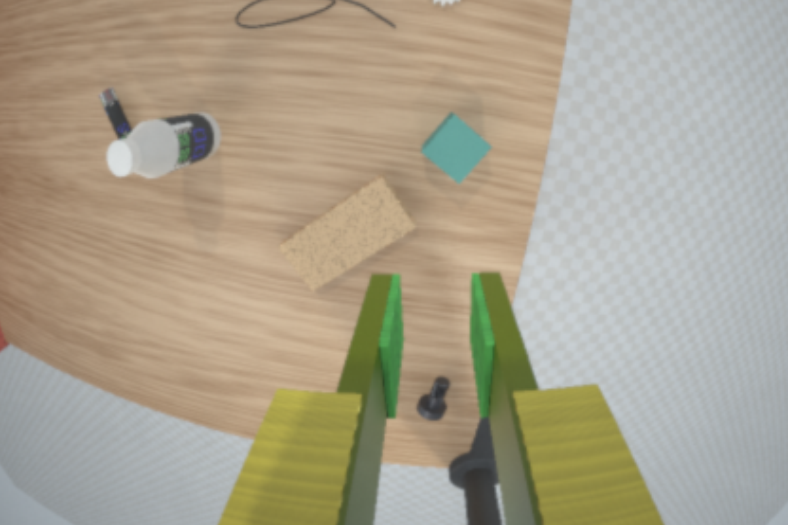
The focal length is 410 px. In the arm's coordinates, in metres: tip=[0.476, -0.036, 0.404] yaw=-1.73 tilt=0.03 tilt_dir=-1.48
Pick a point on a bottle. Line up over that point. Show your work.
Bottle: at (165, 144)
Where the gripper would land: (426, 153)
Offset right in the image ≈ -0.227 m
Offset up in the image ≈ 0.034 m
Image right, in the arm's axes = (cos(yaw), sin(yaw)) = (cos(-1.73), sin(-1.73)) = (-0.159, -0.987)
Image up, in the arm's axes = (-sin(yaw), cos(yaw)) = (0.987, -0.159)
Move = offset right × image right + offset up × image up = -0.227 × (-0.159, -0.987) + 0.034 × (0.987, -0.159) = (0.070, 0.219) m
Target = tip + move = (0.476, -0.036) + (0.070, 0.219) = (0.546, 0.183) m
Length of the move = √(0.070² + 0.219²) = 0.230 m
Lined up already (within 0.02 m)? 0.230 ≥ 0.02, so no
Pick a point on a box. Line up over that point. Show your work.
Box: at (347, 234)
Where the gripper would land: (426, 153)
Offset right in the image ≈ -0.083 m
Offset up in the image ≈ -0.078 m
Image right, in the arm's axes = (cos(yaw), sin(yaw)) = (cos(-1.73), sin(-1.73)) = (-0.159, -0.987)
Image up, in the arm's axes = (-sin(yaw), cos(yaw)) = (0.987, -0.159)
Move = offset right × image right + offset up × image up = -0.083 × (-0.159, -0.987) + (-0.078) × (0.987, -0.159) = (-0.064, 0.094) m
Target = tip + move = (0.476, -0.036) + (-0.064, 0.094) = (0.412, 0.058) m
Length of the move = √((-0.064)² + 0.094²) = 0.114 m
Lined up already (within 0.02 m)? 0.114 ≥ 0.02, so no
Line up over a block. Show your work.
Block: at (455, 148)
Where the gripper would land: (426, 153)
Offset right in the image ≈ 0.027 m
Offset up in the image ≈ 0.010 m
Image right, in the arm's axes = (cos(yaw), sin(yaw)) = (cos(-1.73), sin(-1.73)) = (-0.159, -0.987)
Image up, in the arm's axes = (-sin(yaw), cos(yaw)) = (0.987, -0.159)
Move = offset right × image right + offset up × image up = 0.027 × (-0.159, -0.987) + 0.010 × (0.987, -0.159) = (0.006, -0.028) m
Target = tip + move = (0.476, -0.036) + (0.006, -0.028) = (0.482, -0.064) m
Length of the move = √(0.006² + (-0.028)²) = 0.029 m
Lined up already (within 0.02 m)? 0.029 ≥ 0.02, so no
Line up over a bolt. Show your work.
Bolt: at (434, 400)
Where the gripper would land: (426, 153)
Offset right in the image ≈ 0.003 m
Offset up in the image ≈ -0.301 m
Image right, in the arm's axes = (cos(yaw), sin(yaw)) = (cos(-1.73), sin(-1.73)) = (-0.159, -0.987)
Image up, in the arm's axes = (-sin(yaw), cos(yaw)) = (0.987, -0.159)
Move = offset right × image right + offset up × image up = 0.003 × (-0.159, -0.987) + (-0.301) × (0.987, -0.159) = (-0.298, 0.045) m
Target = tip + move = (0.476, -0.036) + (-0.298, 0.045) = (0.178, 0.009) m
Length of the move = √((-0.298)² + 0.045²) = 0.301 m
Lined up already (within 0.02 m)? 0.301 ≥ 0.02, so no
